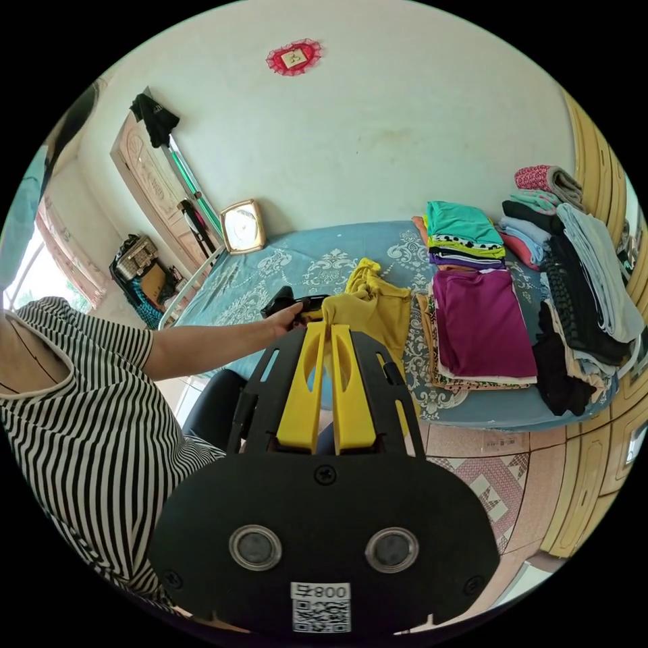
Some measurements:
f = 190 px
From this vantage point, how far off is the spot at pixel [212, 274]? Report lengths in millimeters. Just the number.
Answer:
1224
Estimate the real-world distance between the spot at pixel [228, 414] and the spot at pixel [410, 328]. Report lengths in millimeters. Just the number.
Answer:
660
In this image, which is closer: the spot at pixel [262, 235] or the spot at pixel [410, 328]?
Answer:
spot at pixel [410, 328]
